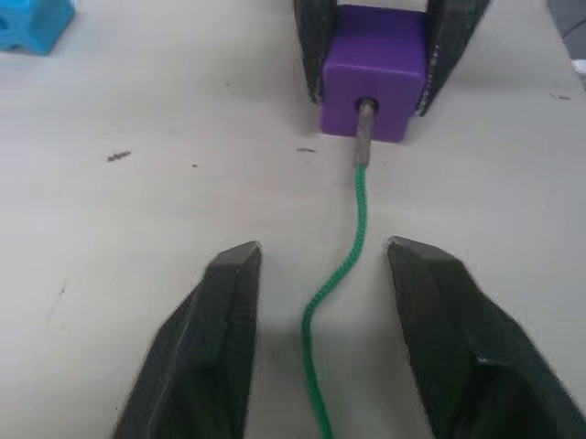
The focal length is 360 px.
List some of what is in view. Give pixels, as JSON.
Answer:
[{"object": "lace", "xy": [361, 215]}]

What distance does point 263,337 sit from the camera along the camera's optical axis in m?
0.09

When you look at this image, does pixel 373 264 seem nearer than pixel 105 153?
Yes

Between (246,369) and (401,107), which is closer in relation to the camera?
(246,369)

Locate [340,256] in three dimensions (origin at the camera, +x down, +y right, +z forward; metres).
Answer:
(0.011, 0.013, 0.101)

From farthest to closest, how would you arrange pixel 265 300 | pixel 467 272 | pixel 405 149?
pixel 405 149
pixel 265 300
pixel 467 272

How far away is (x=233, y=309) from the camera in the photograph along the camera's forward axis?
0.07 meters

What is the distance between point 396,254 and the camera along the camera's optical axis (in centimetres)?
9.2

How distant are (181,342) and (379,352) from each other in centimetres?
5.1

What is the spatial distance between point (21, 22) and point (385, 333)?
164mm

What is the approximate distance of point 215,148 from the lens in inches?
4.72

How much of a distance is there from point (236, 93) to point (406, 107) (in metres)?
0.06

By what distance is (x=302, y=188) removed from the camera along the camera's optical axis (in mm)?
112

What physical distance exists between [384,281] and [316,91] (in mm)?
59

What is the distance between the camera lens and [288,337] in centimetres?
9.1

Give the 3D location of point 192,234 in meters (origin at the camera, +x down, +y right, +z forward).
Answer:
(0.005, -0.030, 0.105)

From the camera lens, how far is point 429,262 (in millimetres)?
75

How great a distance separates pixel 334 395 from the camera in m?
0.09
